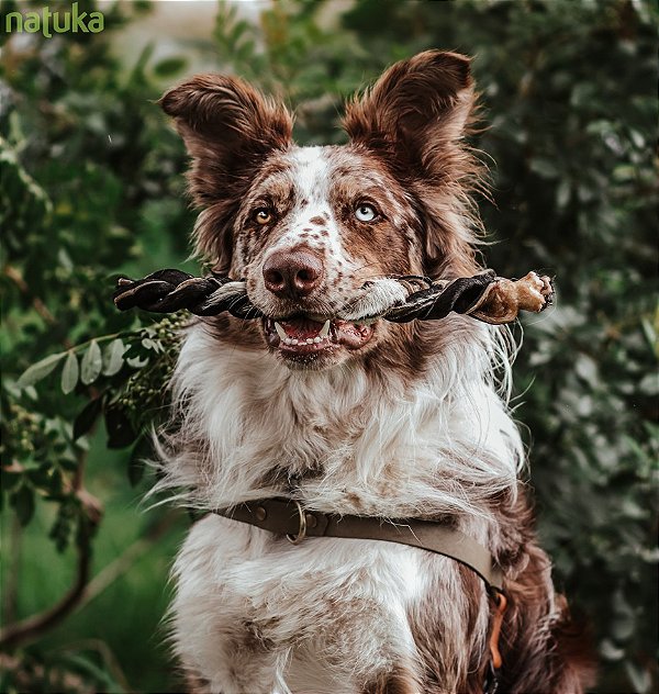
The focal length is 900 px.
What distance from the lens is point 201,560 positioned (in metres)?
2.31

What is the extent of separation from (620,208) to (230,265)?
6.09ft

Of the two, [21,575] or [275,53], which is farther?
[21,575]

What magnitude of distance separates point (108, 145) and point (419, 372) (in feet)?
7.65

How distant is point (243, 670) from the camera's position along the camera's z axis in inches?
88.0

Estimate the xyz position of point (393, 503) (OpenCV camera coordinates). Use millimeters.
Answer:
(153, 372, 2152)

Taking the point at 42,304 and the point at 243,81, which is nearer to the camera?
the point at 243,81

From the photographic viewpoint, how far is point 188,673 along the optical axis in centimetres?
246

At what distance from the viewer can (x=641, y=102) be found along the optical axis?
324 centimetres

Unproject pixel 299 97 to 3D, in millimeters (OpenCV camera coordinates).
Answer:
(-127, -1050, 3799)

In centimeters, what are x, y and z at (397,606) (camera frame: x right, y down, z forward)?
(15, 59, 205)

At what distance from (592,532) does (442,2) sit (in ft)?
7.69

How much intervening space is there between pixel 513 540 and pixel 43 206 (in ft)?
6.45

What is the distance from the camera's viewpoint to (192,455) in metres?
2.46

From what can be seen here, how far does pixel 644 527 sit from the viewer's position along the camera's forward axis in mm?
3539

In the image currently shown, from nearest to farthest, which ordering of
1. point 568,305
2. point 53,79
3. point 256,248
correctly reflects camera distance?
point 256,248 → point 568,305 → point 53,79

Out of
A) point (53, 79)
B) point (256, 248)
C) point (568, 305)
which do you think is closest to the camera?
point (256, 248)

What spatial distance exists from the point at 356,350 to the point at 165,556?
293 cm

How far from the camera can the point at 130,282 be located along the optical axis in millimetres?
2166

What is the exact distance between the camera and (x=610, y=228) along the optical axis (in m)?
3.41

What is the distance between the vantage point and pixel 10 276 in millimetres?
3432

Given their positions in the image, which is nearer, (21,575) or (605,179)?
(605,179)

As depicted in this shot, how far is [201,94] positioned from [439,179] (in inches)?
25.8
